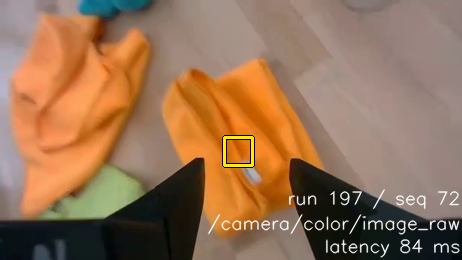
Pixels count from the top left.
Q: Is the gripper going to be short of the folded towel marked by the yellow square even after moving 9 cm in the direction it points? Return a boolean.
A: true
